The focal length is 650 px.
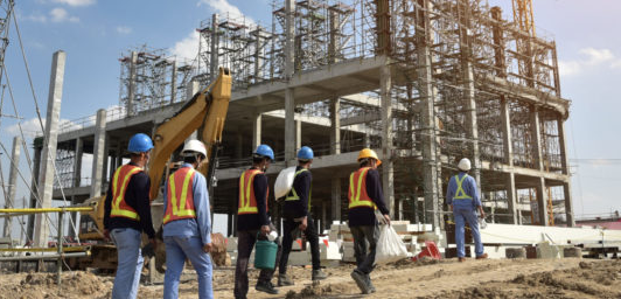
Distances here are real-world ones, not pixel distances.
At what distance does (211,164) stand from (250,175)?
239 cm

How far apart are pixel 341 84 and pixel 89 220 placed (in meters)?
19.1

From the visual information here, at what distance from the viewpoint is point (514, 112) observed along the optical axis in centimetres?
3864

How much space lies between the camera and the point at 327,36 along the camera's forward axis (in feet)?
118

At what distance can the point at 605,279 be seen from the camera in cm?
794

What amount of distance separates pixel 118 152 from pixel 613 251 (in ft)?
122

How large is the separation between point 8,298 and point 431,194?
2097cm

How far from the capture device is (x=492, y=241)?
22.1 metres

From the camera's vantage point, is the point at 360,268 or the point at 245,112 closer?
the point at 360,268

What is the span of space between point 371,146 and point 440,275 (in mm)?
29250

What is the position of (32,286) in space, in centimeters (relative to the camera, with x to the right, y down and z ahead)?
(-397, 195, 932)

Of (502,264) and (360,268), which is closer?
(360,268)

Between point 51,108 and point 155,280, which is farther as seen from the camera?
point 51,108

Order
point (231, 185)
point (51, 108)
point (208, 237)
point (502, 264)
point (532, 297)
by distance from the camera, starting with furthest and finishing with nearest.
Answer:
point (231, 185)
point (51, 108)
point (502, 264)
point (532, 297)
point (208, 237)

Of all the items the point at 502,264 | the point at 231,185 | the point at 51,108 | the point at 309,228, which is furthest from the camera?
the point at 231,185

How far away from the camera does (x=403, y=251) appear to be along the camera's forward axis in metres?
8.68

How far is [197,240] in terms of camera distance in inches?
220

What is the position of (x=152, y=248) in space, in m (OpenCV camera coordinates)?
(-1.75, 1.09, 7.24)

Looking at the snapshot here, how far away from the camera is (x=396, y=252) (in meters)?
8.46

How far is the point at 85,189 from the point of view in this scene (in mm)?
44500

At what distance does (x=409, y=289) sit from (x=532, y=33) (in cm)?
4241

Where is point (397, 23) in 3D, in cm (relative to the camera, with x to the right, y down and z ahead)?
(403, -582, 2994)

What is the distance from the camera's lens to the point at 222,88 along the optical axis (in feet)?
29.2
